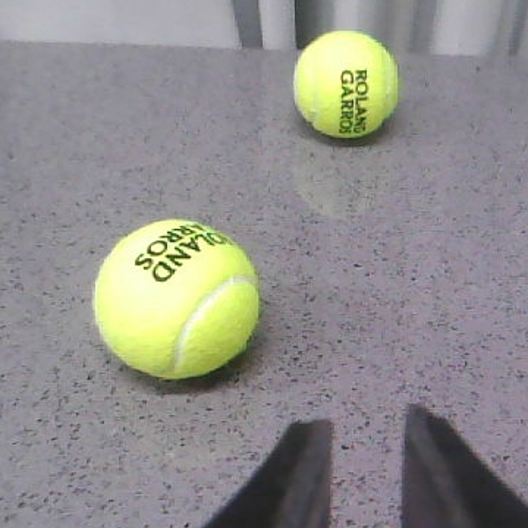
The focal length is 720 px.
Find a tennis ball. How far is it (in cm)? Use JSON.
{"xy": [175, 302], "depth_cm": 28.2}
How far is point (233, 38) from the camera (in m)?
0.58
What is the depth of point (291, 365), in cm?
33.4
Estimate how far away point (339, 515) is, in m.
0.28
